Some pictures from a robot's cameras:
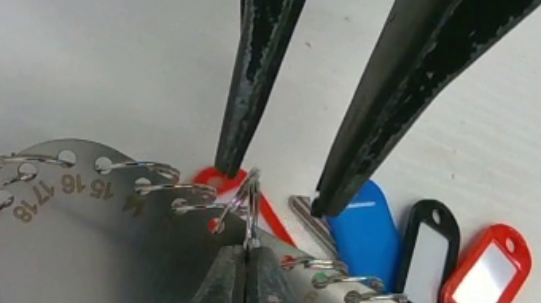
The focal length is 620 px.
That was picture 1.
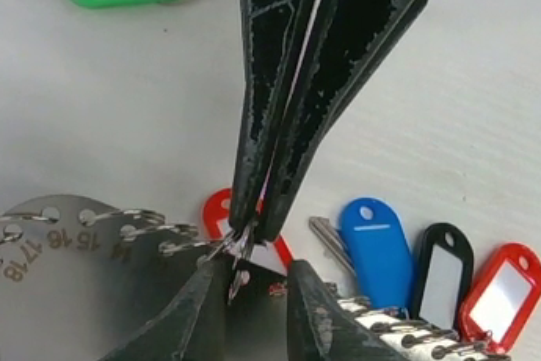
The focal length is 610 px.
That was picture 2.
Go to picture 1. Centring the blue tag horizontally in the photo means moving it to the left.
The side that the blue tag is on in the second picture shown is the right.
